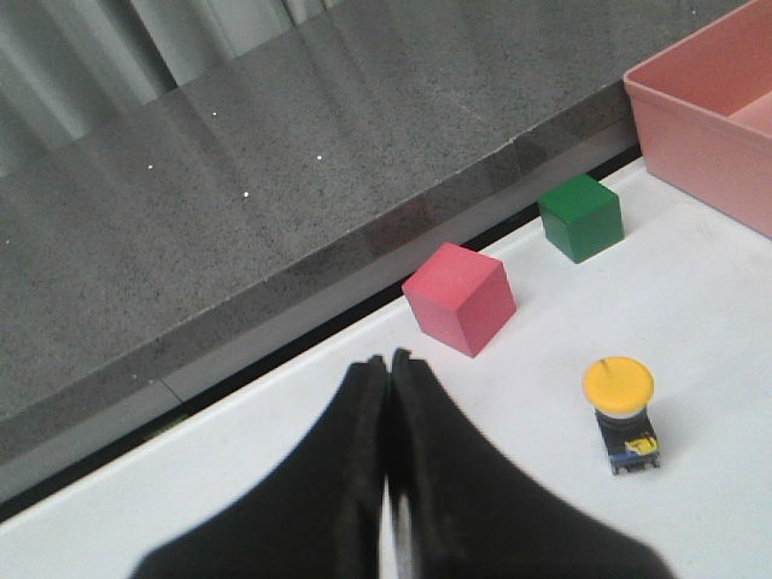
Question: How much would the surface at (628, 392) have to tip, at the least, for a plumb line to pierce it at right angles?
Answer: around 4°

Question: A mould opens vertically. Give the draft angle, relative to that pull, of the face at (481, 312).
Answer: around 0°

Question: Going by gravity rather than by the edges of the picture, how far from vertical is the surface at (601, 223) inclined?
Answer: around 0°

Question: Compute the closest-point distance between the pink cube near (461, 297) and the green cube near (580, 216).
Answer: around 6 cm

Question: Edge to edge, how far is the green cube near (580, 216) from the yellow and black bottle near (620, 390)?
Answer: around 16 cm

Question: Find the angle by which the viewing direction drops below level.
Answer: around 41°

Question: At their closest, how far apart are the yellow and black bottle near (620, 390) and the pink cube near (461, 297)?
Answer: around 12 cm

